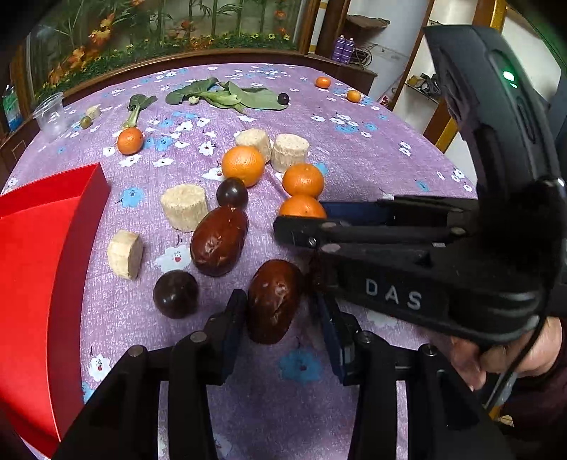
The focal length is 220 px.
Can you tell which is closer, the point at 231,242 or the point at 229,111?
the point at 231,242

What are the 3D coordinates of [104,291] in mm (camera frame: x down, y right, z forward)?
(37, -123, 110)

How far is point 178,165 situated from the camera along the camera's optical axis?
0.619 ft

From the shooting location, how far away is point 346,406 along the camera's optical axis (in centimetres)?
9.5

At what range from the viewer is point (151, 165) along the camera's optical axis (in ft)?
0.60

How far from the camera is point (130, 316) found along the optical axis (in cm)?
10.5

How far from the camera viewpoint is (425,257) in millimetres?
61

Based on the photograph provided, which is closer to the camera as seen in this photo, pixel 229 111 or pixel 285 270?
pixel 285 270

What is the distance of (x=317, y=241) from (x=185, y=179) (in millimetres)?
130

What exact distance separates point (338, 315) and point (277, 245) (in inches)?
2.93

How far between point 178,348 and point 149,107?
0.38 m

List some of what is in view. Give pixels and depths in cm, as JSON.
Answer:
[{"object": "purple floral cloth", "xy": [372, 149], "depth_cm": 27.2}]

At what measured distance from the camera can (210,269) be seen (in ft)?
0.39

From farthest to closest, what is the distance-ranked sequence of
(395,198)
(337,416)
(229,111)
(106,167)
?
(229,111) > (106,167) > (395,198) > (337,416)

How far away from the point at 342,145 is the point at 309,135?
0.04 m

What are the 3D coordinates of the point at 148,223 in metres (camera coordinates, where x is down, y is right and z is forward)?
(-0.012, -0.105, 0.146)

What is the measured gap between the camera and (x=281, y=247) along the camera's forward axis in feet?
0.50

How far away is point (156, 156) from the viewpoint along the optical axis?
195 millimetres
